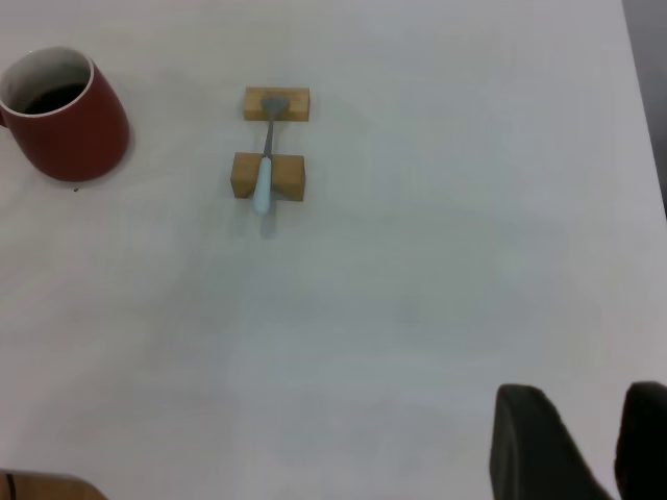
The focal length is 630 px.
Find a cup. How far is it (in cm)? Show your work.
Location: (65, 115)
Opposite edges: (19, 147), (109, 82)
Size in the image = √((109 − 19)² + (147 − 82)²) = 111 px
Actual size ≈ 9.1 cm
Depth = focal length × actual size ÷ size in the image = 630 × 9.1 ÷ 111 = 51.6 cm
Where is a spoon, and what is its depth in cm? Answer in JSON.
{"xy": [265, 172], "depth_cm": 53.3}
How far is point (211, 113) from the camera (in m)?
0.604
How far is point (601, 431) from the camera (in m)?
0.457
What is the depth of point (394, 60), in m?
0.636
